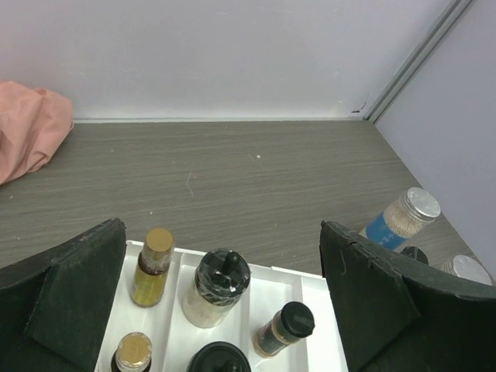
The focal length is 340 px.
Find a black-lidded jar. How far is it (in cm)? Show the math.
Location: (290, 327)
Edges: (274, 315), (291, 344)
Span in pixels = sqrt((291 - 274)**2 + (344 - 315)**2) = 34 px
True span ~ 3.7 cm
Distance from the camera = focal length * true span / span in pixels = 340 * 3.7 / 34 = 37.0 cm
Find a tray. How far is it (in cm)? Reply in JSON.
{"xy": [281, 286], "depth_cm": 51.7}
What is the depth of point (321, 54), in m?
0.703
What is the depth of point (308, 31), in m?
0.649
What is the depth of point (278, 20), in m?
0.608
